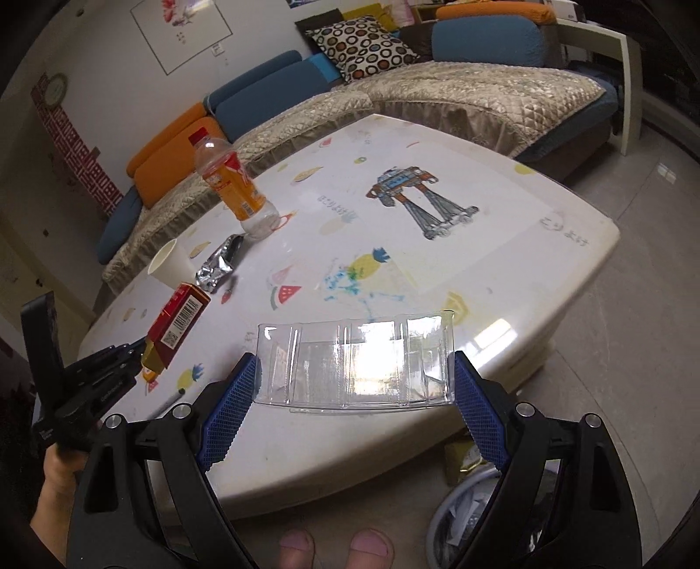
> What margin of depth does pixel (214, 345) have over pixel (510, 307)? Tell me briefly.
That's about 10.9 centimeters.
> Does the camera see pixel (162, 360) at a greater distance than pixel (512, 272)?
no
> In terms of distance to the camera, which is greater: pixel (295, 196) or pixel (460, 152)? Tell me briefly.
Farther: pixel (295, 196)
> Can you tell how far pixel (531, 209) is from the camera? Tell me briefly.
It's 26.7 centimeters away.
